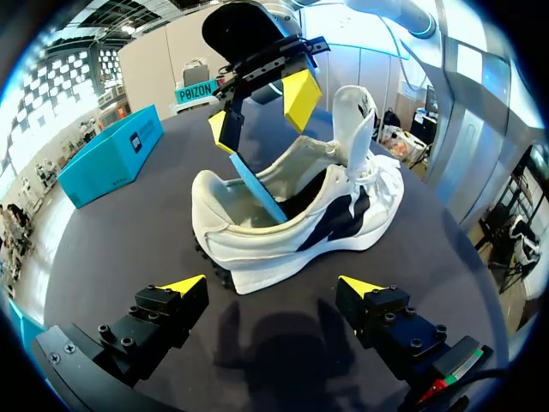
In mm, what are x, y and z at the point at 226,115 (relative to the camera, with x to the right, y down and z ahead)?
(-39, -79, 134)

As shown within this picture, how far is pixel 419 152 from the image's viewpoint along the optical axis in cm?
152.6

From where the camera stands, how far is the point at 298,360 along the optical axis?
12.8cm

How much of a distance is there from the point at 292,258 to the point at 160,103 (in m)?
2.697

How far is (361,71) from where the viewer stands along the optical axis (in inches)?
64.97

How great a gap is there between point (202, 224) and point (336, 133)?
0.502 ft

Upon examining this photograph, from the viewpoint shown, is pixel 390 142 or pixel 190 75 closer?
pixel 190 75

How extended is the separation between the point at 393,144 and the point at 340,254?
7.267 feet

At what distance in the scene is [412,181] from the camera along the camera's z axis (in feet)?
0.955

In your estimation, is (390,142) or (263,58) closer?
(263,58)

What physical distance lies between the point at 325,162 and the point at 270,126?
372 millimetres

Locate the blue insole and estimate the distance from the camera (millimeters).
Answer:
(258, 190), 134 millimeters

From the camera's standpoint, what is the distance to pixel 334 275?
0.188 meters

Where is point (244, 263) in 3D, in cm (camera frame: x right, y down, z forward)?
(-2.5, 4.6, 15.0)

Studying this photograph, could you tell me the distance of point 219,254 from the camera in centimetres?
14.3

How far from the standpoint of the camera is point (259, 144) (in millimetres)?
414

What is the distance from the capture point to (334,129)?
16.6 centimetres

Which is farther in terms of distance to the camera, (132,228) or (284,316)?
(132,228)
